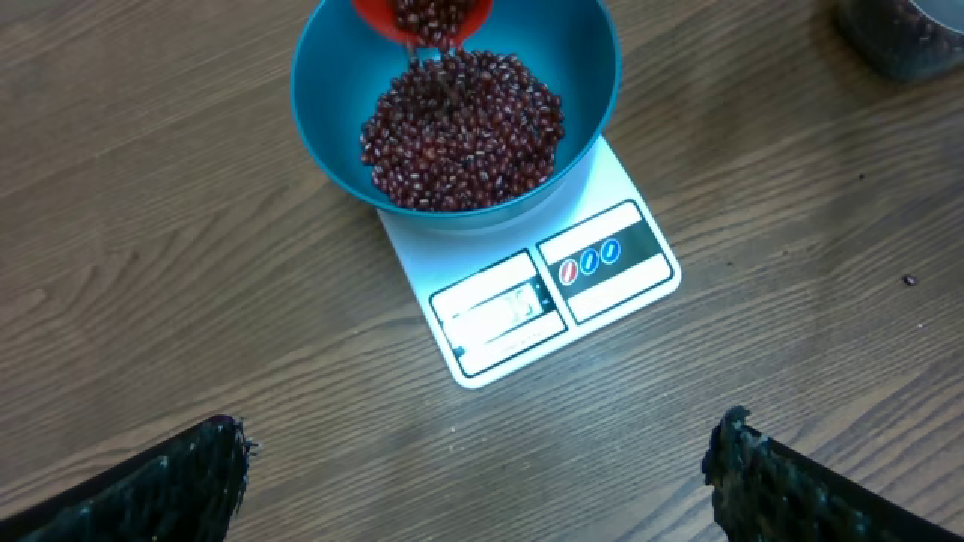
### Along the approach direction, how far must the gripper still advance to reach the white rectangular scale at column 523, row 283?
about 19.3 centimeters

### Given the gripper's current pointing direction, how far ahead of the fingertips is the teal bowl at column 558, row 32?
about 25.0 centimeters

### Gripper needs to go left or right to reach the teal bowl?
right

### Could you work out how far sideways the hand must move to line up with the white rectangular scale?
2.5 centimeters right

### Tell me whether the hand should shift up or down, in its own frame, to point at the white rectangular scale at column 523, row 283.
down

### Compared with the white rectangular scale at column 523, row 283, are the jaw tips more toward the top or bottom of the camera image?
bottom

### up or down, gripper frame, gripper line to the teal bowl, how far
7.3 centimeters up

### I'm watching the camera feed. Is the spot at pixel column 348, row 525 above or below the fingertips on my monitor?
below

